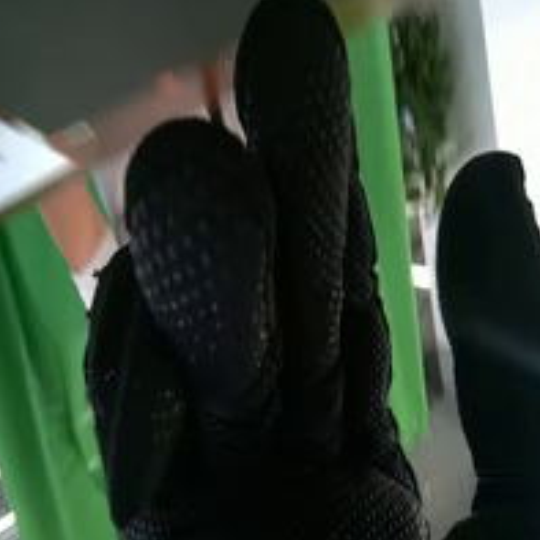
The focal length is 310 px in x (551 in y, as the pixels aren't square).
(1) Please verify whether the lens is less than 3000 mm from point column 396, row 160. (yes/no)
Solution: yes
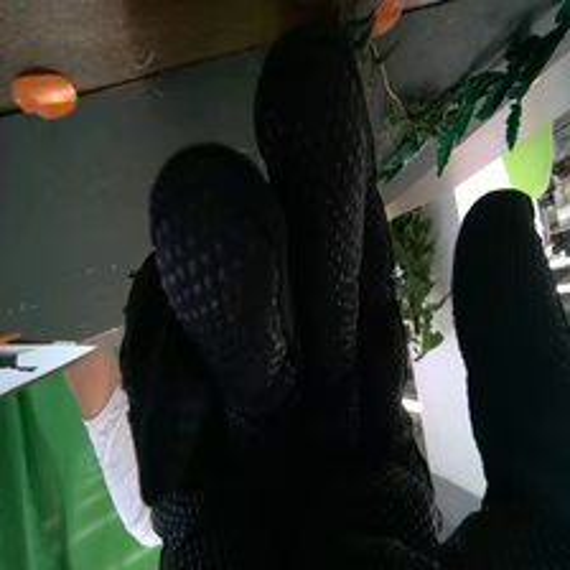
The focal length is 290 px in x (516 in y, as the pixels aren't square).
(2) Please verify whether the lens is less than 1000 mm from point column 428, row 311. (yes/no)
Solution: no
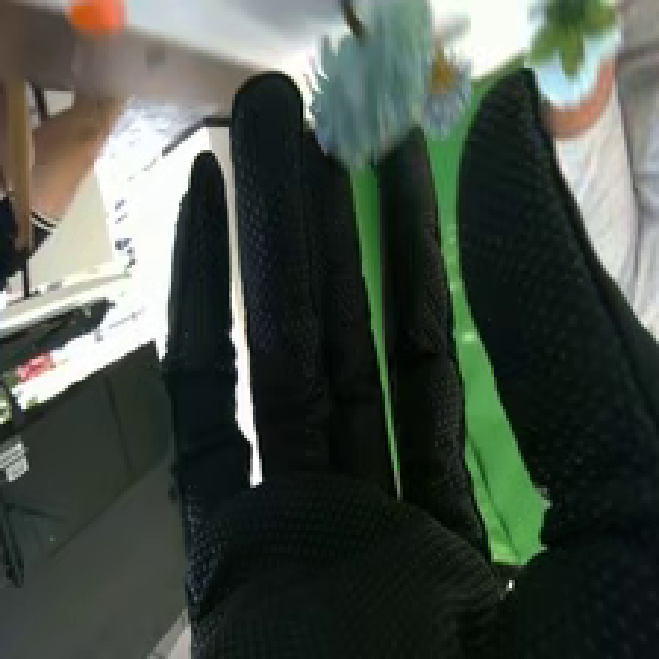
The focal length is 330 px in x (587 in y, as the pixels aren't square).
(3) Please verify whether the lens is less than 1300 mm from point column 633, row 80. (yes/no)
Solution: yes
